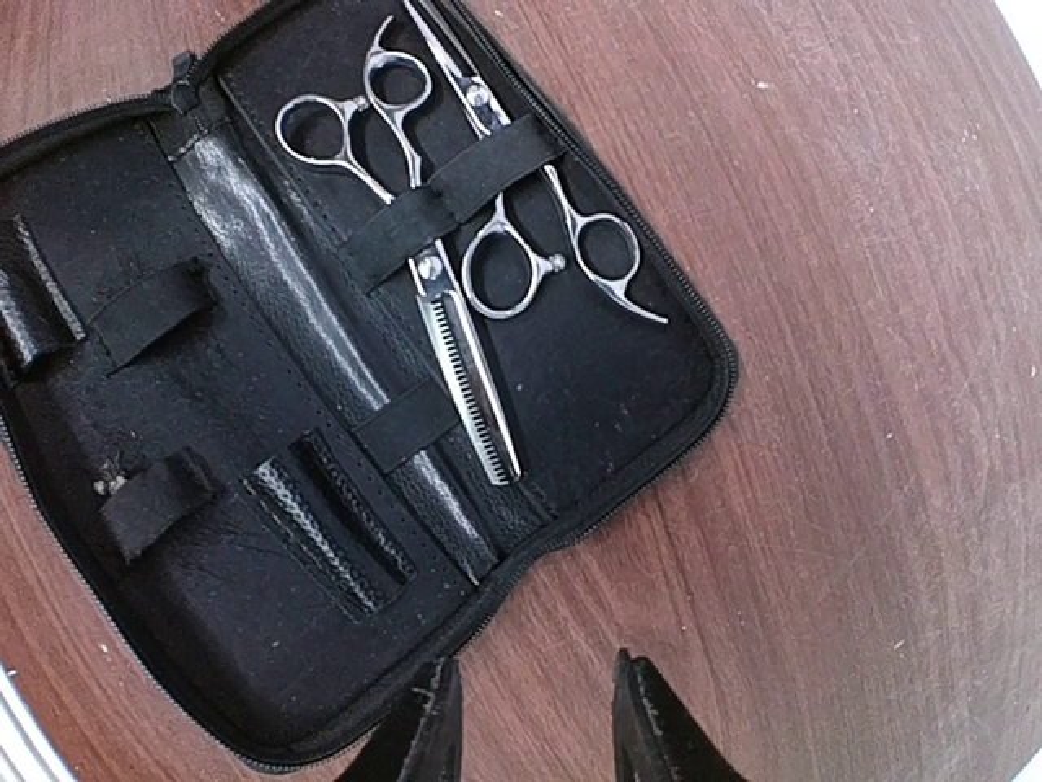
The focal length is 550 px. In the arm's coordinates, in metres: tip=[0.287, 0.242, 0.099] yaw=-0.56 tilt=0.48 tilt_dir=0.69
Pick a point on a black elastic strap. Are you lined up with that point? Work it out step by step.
Black elastic strap: pixel (494, 163)
Going straight down, the gripper lands at: (497, 571)
Error right in the image ~ 0.000 m
Error up in the image ~ 0.130 m
Image right, in the arm's axes = (cos(yaw), sin(yaw)) = (cos(-0.56), sin(-0.56)) = (0.847, -0.531)
Image up, in the arm's axes = (-sin(yaw), cos(yaw)) = (0.531, 0.847)
Move = error right * image right + error up * image up = 0.000 * (0.847, -0.531) + 0.130 * (0.531, 0.847) = (0.069, 0.110) m
New position = tip + move = (0.287, 0.242) + (0.069, 0.110) = (0.356, 0.352) m
Distance to move = sqrt(0.069**2 + 0.110**2) = 0.130 m
Lined up (within 0.02 m)? 0.130 >= 0.02, so no
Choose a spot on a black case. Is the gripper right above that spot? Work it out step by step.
Black case: pixel (245, 455)
Going straight down, the gripper lands at: (497, 571)
Error right in the image ~ -0.076 m
Error up in the image ~ 0.038 m
Image right, in the arm's axes = (cos(yaw), sin(yaw)) = (cos(-0.56), sin(-0.56)) = (0.847, -0.531)
Image up, in the arm's axes = (-sin(yaw), cos(yaw)) = (0.531, 0.847)
Move = error right * image right + error up * image up = -0.076 * (0.847, -0.531) + 0.038 * (0.531, 0.847) = (-0.044, 0.073) m
New position = tip + move = (0.287, 0.242) + (-0.044, 0.073) = (0.243, 0.315) m
Distance to move = sqrt((-0.044)**2 + 0.073**2) = 0.085 m
Lined up (within 0.02 m)? 0.085 >= 0.02, so no
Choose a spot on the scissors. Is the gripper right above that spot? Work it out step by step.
Scissors: pixel (440, 294)
Going straight down, the gripper lands at: (497, 571)
Error right in the image ~ -0.016 m
Error up in the image ~ 0.086 m
Image right, in the arm's axes = (cos(yaw), sin(yaw)) = (cos(-0.56), sin(-0.56)) = (0.847, -0.531)
Image up, in the arm's axes = (-sin(yaw), cos(yaw)) = (0.531, 0.847)
Move = error right * image right + error up * image up = -0.016 * (0.847, -0.531) + 0.086 * (0.531, 0.847) = (0.032, 0.081) m
New position = tip + move = (0.287, 0.242) + (0.032, 0.081) = (0.319, 0.323) m
Distance to move = sqrt(0.032**2 + 0.081**2) = 0.087 m
Lined up (within 0.02 m)? 0.087 >= 0.02, so no
